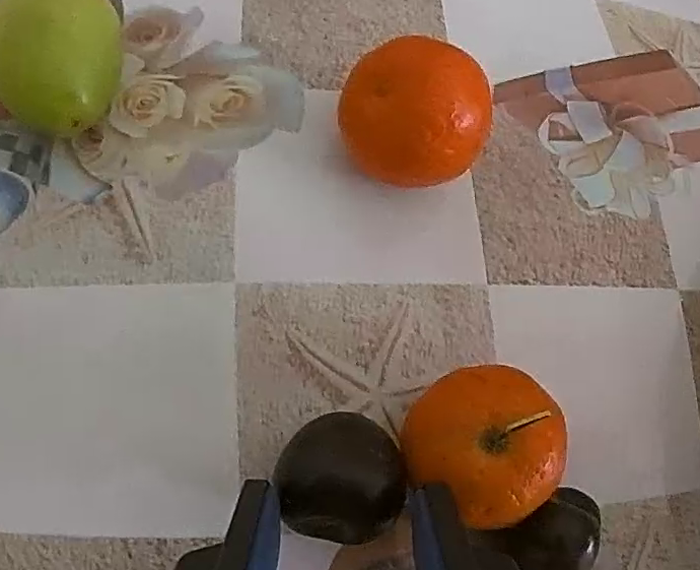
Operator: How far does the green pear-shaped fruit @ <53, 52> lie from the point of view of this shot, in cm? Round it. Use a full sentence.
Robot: In camera coordinates, the green pear-shaped fruit @ <53, 52> has a depth of 14 cm.
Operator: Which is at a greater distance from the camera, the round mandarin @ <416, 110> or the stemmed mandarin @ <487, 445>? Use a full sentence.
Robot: Given the round mandarin @ <416, 110> and the stemmed mandarin @ <487, 445>, the farther one from the lens is the round mandarin.
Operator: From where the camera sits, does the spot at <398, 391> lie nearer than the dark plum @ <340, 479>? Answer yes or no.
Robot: No.
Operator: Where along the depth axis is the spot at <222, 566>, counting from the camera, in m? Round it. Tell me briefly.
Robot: The spot at <222, 566> is at a depth of 0.09 m.
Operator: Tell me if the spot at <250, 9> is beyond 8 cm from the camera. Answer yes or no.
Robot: Yes.
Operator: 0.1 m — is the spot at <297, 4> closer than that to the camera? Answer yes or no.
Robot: No.
